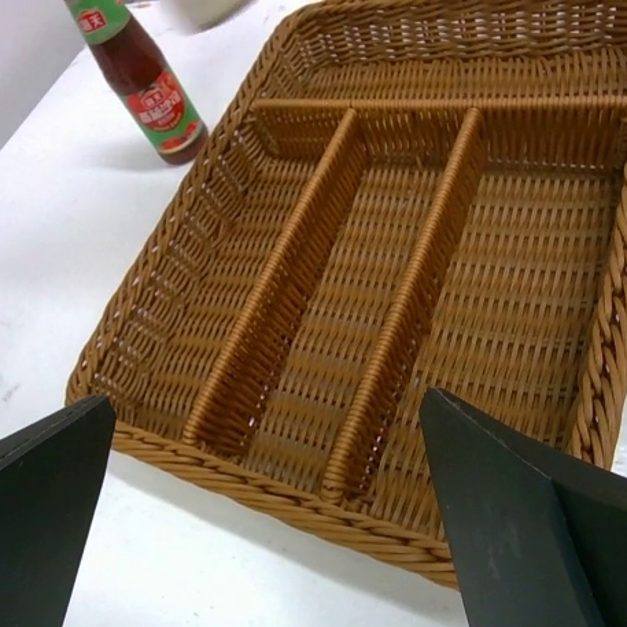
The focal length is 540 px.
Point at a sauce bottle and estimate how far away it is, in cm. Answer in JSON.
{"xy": [136, 69], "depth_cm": 43.3}
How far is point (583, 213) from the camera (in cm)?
32.5
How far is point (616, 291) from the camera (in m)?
0.244
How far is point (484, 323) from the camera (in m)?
0.315
